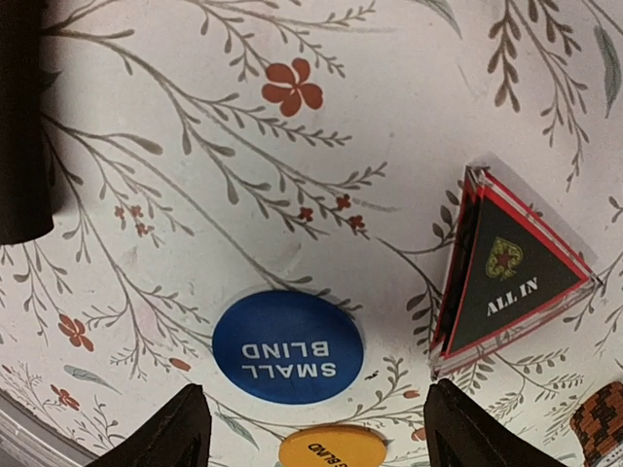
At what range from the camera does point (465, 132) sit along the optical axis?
75 mm

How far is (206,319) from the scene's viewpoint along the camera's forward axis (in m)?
0.099

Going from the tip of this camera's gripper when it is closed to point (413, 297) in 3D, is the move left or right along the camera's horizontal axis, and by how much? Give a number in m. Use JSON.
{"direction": "right", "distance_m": 0.028}

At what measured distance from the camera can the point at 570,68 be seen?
0.066 metres

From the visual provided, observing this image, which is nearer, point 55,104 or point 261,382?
point 55,104

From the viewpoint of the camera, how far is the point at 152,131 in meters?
0.077

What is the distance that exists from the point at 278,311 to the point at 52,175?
0.084 metres

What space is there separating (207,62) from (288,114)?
2.4cm

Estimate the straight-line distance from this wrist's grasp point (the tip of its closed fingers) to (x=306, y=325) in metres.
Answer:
0.025

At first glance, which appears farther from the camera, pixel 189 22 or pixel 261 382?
pixel 261 382

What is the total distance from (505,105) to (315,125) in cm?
5.0

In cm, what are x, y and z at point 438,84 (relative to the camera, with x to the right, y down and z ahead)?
(3.0, -3.5, 7.1)

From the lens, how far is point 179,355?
0.106 meters

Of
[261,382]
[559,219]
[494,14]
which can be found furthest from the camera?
[261,382]

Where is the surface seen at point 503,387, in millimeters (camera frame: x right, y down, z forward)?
(79, 65, 111)

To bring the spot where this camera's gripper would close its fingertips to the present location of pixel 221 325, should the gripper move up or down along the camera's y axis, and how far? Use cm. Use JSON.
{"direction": "up", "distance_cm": 2.3}

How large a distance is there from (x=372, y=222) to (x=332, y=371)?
0.051 meters

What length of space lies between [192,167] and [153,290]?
4.3cm

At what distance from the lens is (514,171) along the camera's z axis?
78 mm

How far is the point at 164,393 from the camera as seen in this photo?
116mm

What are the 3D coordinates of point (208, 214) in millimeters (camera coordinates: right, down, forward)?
(-28, -4, 85)

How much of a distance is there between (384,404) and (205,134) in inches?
4.37

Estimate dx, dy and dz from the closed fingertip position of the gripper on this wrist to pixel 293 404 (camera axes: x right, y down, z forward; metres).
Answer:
(-0.008, 0.010, 0.014)

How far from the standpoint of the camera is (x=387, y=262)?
8.9 cm

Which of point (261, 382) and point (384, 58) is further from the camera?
point (261, 382)

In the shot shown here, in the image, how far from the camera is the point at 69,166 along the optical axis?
0.080 metres

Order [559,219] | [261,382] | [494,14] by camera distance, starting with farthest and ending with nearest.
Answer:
[261,382], [559,219], [494,14]
